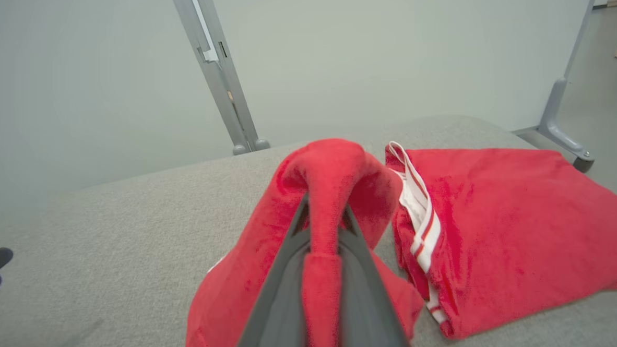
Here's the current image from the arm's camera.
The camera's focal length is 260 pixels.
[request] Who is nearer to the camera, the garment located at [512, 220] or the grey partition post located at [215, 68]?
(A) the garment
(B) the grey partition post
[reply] (A) the garment
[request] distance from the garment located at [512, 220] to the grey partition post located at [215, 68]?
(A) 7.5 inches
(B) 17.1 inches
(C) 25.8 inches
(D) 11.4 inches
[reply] (C) 25.8 inches
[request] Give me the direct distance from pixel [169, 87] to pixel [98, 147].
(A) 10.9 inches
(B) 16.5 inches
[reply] (A) 10.9 inches
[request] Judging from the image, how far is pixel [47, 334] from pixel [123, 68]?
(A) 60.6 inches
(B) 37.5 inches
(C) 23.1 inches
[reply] (C) 23.1 inches
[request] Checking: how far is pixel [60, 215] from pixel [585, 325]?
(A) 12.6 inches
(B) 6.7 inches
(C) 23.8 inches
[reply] (C) 23.8 inches
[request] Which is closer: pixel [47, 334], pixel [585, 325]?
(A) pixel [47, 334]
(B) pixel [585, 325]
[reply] (B) pixel [585, 325]
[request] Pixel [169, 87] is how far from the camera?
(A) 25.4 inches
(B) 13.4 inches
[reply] (A) 25.4 inches
